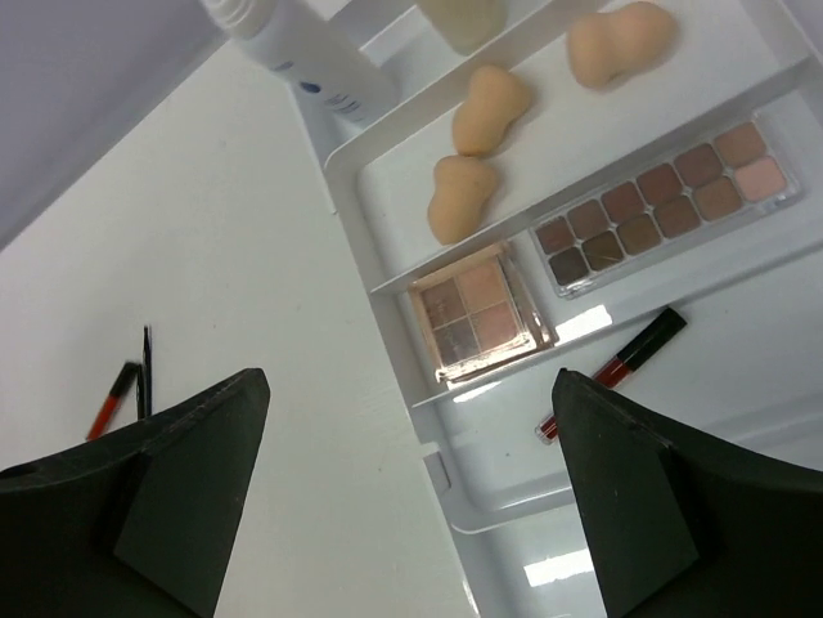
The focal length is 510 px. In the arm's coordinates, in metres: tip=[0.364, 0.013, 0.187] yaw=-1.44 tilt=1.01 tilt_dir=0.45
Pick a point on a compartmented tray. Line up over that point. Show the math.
Compartmented tray: at (743, 61)
Where the gripper would land: (542, 362)
Offset right in the picture ≈ 0.111 m
Offset up in the picture ≈ 0.160 m
Picture right, in the arm's axes = (cos(yaw), sin(yaw)) = (cos(-1.44), sin(-1.44)) = (0.130, -0.991)
Picture up, in the arm's axes = (-sin(yaw), cos(yaw)) = (0.991, 0.130)
Move = offset right × picture right + offset up × picture up = 0.111 × (0.130, -0.991) + 0.160 × (0.991, 0.130) = (0.173, -0.089) m
Target = tip + move = (0.364, 0.013) + (0.173, -0.089) = (0.537, -0.076) m
Length of the move = √(0.173² + (-0.089)²) = 0.195 m
Already lined up (within 0.02 m)? 0.195 ≥ 0.02, so no
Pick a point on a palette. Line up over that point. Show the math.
Palette: at (666, 209)
Where the gripper would land: (542, 362)
Offset right in the picture ≈ 0.070 m
Offset up in the picture ≈ 0.084 m
Picture right, in the arm's axes = (cos(yaw), sin(yaw)) = (cos(-1.44), sin(-1.44)) = (0.130, -0.991)
Picture up, in the arm's axes = (-sin(yaw), cos(yaw)) = (0.991, 0.130)
Move = offset right × picture right + offset up × picture up = 0.070 × (0.130, -0.991) + 0.084 × (0.991, 0.130) = (0.092, -0.058) m
Target = tip + move = (0.364, 0.013) + (0.092, -0.058) = (0.456, -0.045) m
Length of the move = √(0.092² + (-0.058)²) = 0.109 m
Already lined up (within 0.02 m)? 0.109 ≥ 0.02, so no
